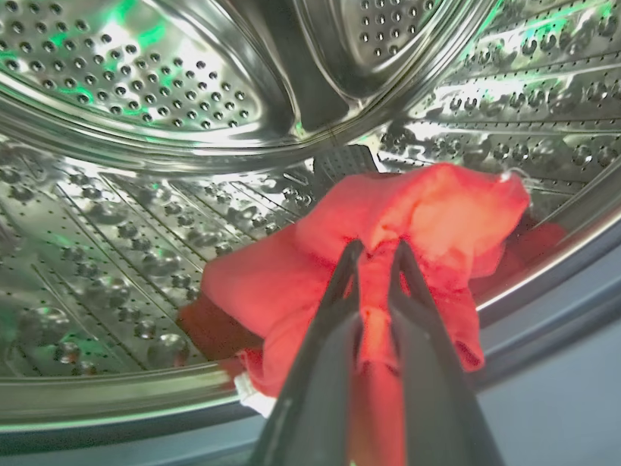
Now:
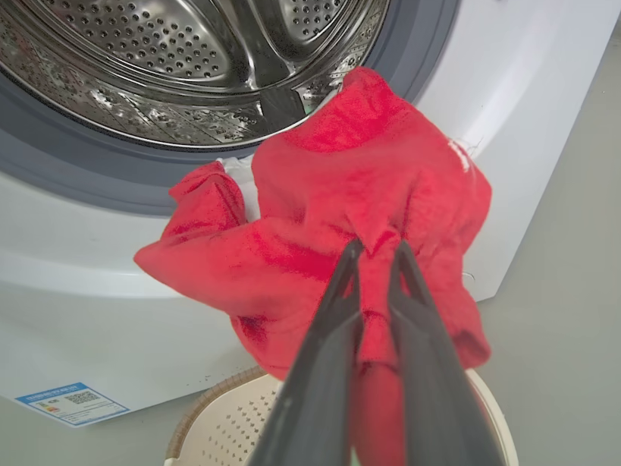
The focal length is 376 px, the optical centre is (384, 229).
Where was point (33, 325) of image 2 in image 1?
out of view
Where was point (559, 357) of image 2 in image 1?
out of view
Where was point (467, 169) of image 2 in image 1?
moved
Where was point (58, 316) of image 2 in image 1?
out of view
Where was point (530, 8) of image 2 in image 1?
out of view
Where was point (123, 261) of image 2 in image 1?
out of view
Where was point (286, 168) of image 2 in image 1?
moved
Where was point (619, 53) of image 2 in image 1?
out of view
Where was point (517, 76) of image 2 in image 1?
out of view
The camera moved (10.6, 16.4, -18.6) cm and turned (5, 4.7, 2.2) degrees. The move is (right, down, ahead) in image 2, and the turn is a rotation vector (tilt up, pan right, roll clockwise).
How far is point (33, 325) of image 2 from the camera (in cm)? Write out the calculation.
In image 1: out of view, so can't triangulate
Estimated depth ≈ 31.0 cm
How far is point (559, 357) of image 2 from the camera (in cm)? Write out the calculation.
In image 1: out of view, so can't triangulate
Estimated depth ≈ 55.6 cm
